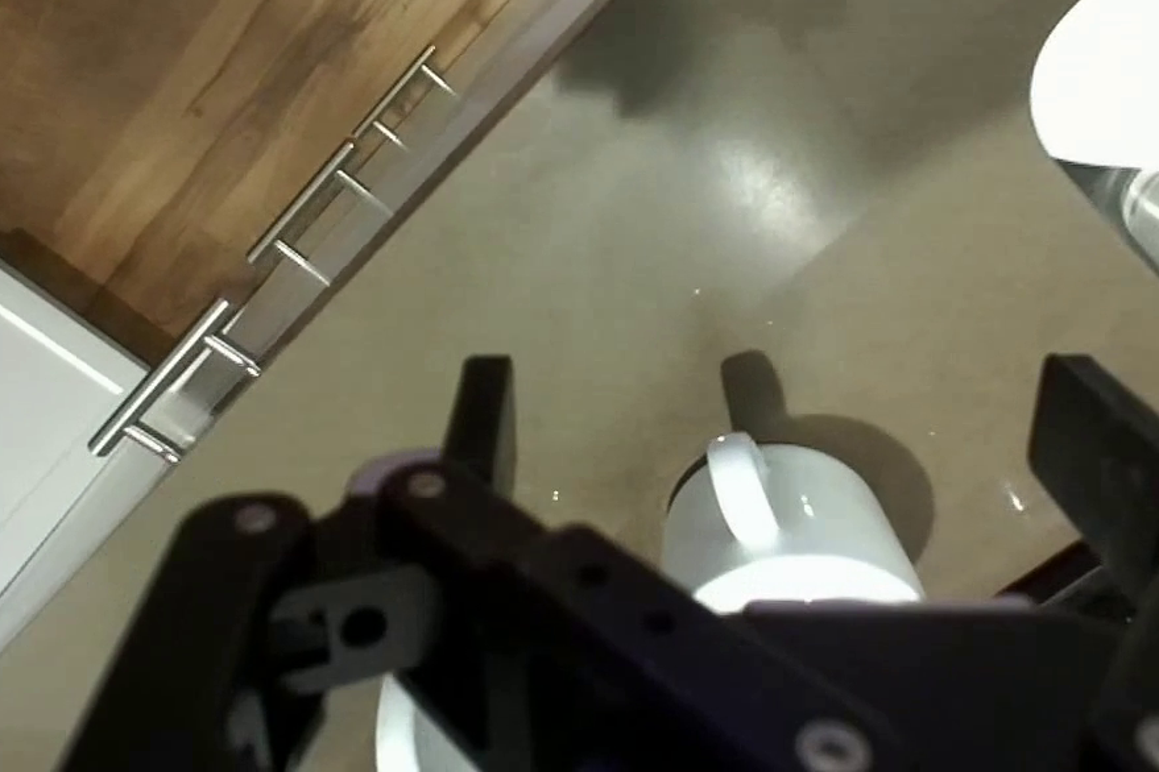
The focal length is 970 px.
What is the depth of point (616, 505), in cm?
35.6
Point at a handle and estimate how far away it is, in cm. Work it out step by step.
Location: (736, 467)
Edge pixels: (728, 433), (757, 548)
Size in the image = sqrt((757 - 728)^2 + (548 - 433)^2) = 119 px
Physical size ≈ 3.4 cm
Depth = focal length * physical size / size in the image = 970 * 3.4 / 119 = 27.7 cm
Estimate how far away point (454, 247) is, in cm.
31.1
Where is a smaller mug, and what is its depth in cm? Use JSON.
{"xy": [778, 530], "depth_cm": 27.9}
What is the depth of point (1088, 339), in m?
0.317
